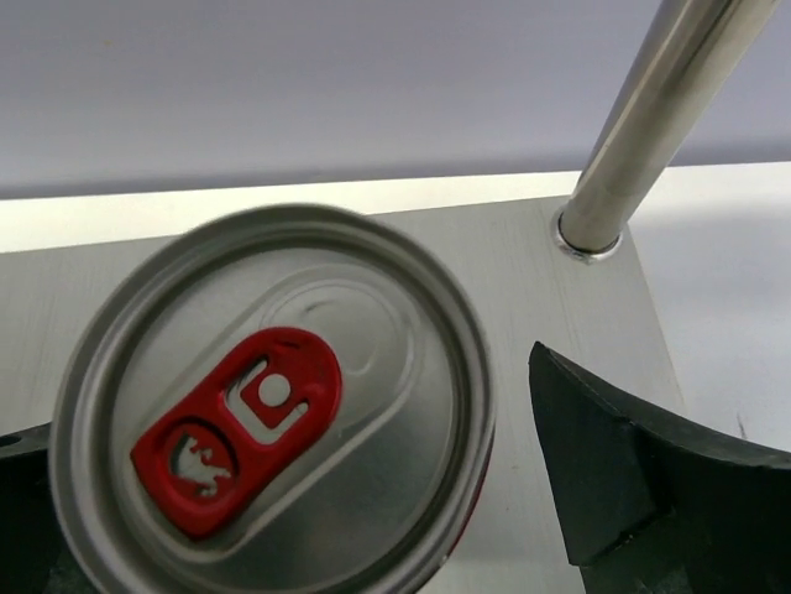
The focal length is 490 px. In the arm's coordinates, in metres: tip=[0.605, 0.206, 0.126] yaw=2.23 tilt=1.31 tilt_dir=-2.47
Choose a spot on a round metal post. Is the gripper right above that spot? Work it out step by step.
Round metal post: at (649, 110)
Going straight down, the gripper lands at: (397, 381)
Offset right in the picture ≈ 0.076 m
Offset up in the picture ≈ 0.056 m
Picture right, in the arm's axes = (cos(yaw), sin(yaw)) = (cos(2.23), sin(2.23)) = (-0.612, 0.790)
Picture up, in the arm's axes = (-sin(yaw), cos(yaw)) = (-0.790, -0.612)
Move = offset right · picture right + offset up · picture up = 0.076 · (-0.612, 0.790) + 0.056 · (-0.790, -0.612) = (-0.091, 0.026) m
Goal = tip + move = (0.605, 0.206) + (-0.091, 0.026) = (0.514, 0.232) m
Distance to move = √((-0.091)² + 0.026²) = 0.095 m
Lined up (within 0.02 m)? 0.095 ≥ 0.02, so no
